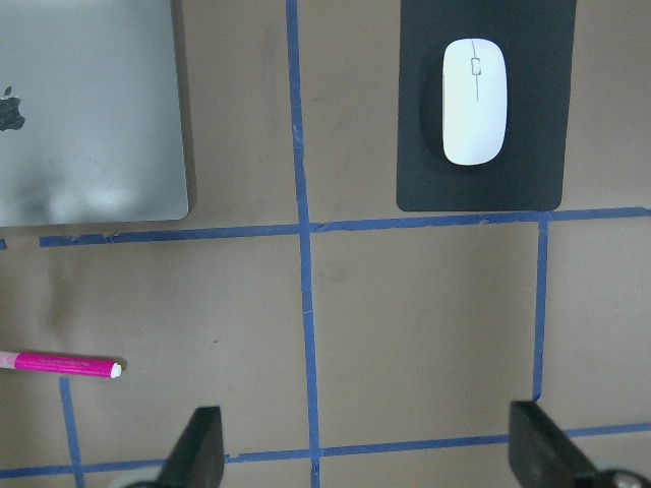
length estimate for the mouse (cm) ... 11.3
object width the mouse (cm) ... 5.9
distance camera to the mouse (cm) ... 42.2
